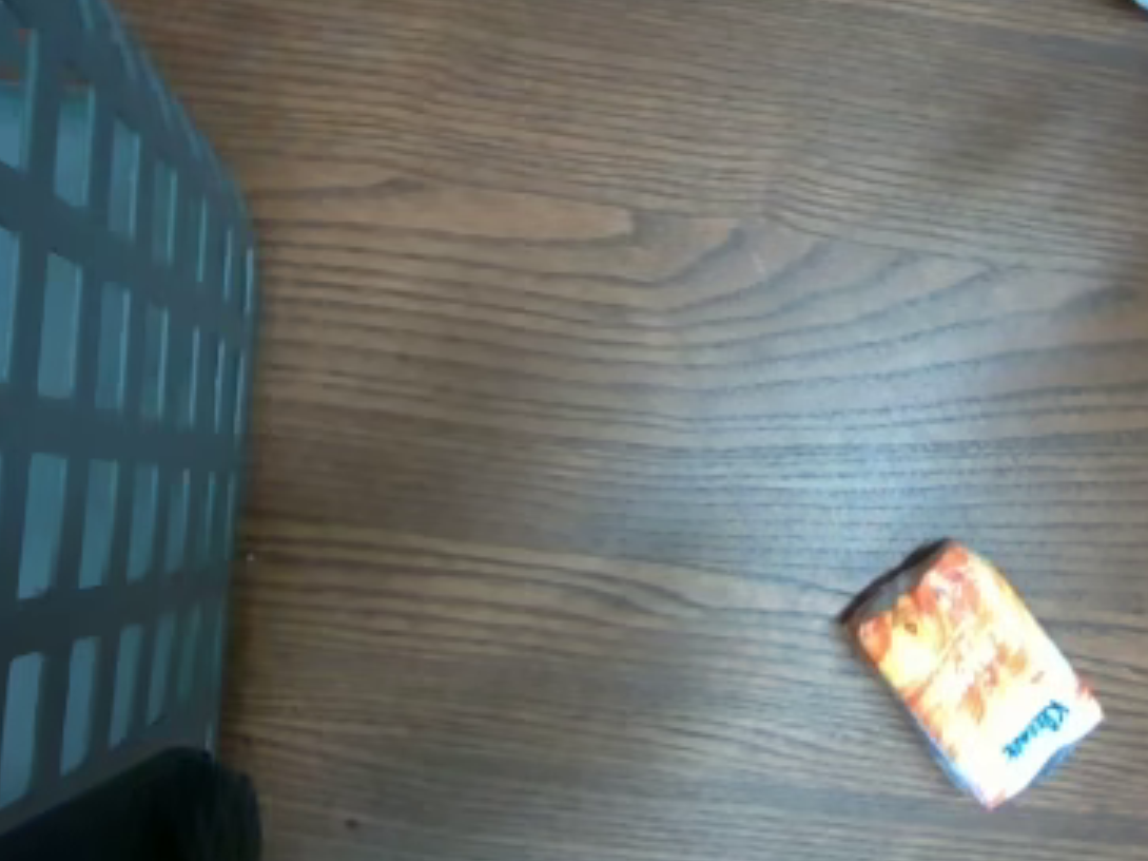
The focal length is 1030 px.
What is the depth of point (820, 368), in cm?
36.7
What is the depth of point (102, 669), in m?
0.218
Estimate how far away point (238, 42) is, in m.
0.357
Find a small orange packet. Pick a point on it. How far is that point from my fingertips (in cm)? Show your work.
Where the fingertips would meet: pixel (720, 813), depth ≈ 9.5 cm
Small orange packet: pixel (950, 634), depth ≈ 33.6 cm
Ahead = object depth - fingertip depth = 33.6 - 9.5 = 24.1 cm
Right of the fingertips ≈ 7.3 cm
Down from the fingertips ≈ 2.7 cm
Straight-line distance = √(ahead² + right² + down²) = √(24.1² + 7.3² + 2.7²) = 25.3 cm
